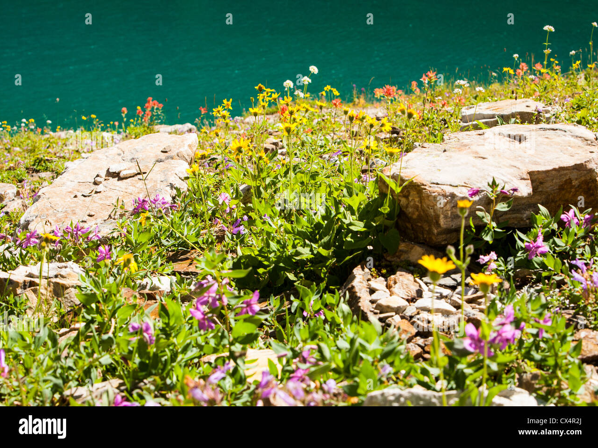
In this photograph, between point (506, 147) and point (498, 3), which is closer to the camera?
point (506, 147)

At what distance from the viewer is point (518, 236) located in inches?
98.8

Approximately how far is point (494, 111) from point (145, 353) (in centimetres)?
373

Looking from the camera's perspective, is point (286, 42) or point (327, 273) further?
point (286, 42)

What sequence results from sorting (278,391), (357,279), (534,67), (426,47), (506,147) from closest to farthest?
(278,391) → (357,279) → (506,147) → (534,67) → (426,47)

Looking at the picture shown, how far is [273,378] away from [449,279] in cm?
114

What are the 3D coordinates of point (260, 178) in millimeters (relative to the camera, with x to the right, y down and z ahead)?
(-258, -304, 3165)

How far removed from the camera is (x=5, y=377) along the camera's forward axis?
63.8 inches

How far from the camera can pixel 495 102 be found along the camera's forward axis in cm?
465

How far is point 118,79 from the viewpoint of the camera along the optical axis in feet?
38.0

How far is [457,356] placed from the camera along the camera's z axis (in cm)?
148

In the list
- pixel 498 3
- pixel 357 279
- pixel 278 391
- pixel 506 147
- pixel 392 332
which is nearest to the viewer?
pixel 278 391

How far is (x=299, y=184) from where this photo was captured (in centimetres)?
318

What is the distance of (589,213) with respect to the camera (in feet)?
8.29

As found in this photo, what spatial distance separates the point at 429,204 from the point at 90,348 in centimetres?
166

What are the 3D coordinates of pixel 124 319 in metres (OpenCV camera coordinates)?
(-0.70, 0.39, 1.90)

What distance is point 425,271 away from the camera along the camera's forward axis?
7.82 ft

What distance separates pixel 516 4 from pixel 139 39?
465 inches

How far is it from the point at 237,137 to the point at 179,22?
1127 cm

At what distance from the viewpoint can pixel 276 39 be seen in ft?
44.0

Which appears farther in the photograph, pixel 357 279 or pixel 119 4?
pixel 119 4

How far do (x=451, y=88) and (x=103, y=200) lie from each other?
4.88m

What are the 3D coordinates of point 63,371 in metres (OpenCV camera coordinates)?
(-0.84, 0.52, 1.67)
